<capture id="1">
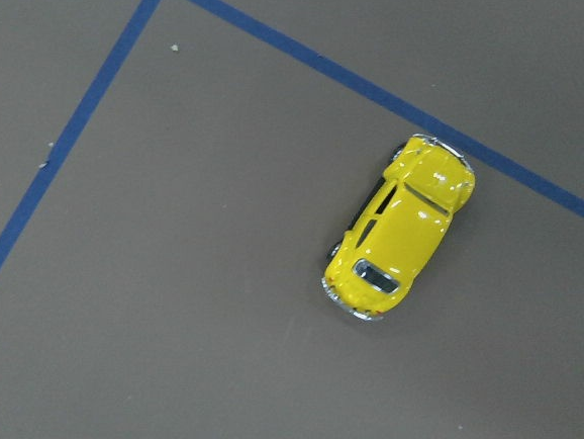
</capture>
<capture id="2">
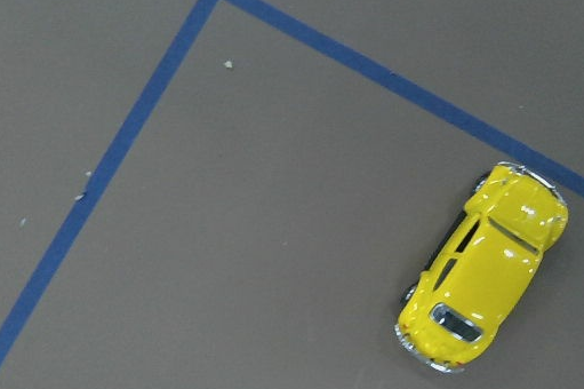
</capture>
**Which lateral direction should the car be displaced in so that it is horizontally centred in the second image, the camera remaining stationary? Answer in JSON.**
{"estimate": "left"}

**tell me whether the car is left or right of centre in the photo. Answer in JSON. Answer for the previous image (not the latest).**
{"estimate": "right"}

